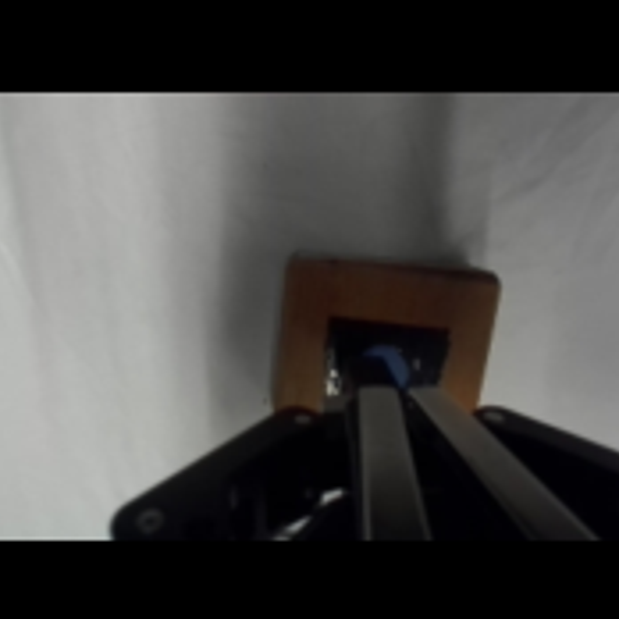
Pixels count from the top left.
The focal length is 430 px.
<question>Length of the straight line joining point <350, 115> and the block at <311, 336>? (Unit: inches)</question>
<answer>That's roughly 4.1 in.</answer>
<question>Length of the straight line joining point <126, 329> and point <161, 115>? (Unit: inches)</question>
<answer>That's roughly 4.1 in.</answer>
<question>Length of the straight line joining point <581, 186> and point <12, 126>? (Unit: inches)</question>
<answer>That's roughly 10.5 in.</answer>
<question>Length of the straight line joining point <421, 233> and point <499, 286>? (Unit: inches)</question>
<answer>That's roughly 1.9 in.</answer>
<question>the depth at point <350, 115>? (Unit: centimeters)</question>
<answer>20.0 cm or so.</answer>
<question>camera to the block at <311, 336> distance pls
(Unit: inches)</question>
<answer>The block at <311, 336> sits about 7.1 in away.</answer>
